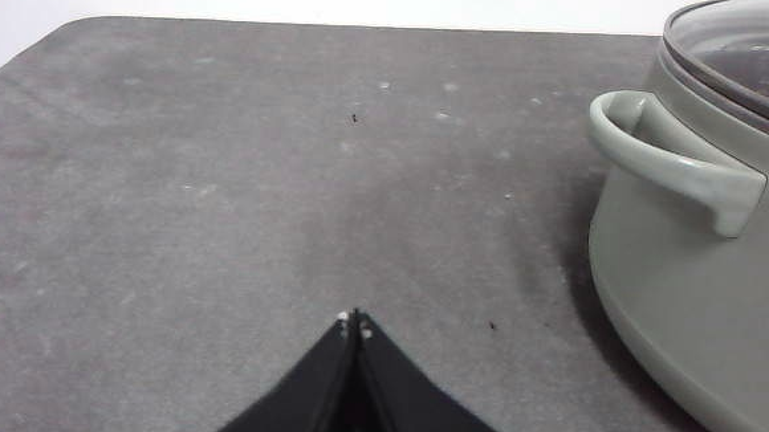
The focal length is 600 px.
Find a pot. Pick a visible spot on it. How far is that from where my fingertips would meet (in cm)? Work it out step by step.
Where the fingertips would meet: pixel (354, 334), depth ≈ 13.3 cm
Pot: pixel (676, 278), depth ≈ 23.2 cm
Forward = object depth − fingertip depth = 23.2 − 13.3 = 9.9 cm
Right of the fingertips ≈ 12.3 cm
Down from the fingertips ≈ -0.1 cm
Straight-line distance = √(forward² + right² + down²) = √(9.9² + 12.3² + (-0.1)²) = 15.8 cm
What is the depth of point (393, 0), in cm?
71.2
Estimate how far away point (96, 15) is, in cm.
72.1
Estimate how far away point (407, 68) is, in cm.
61.8
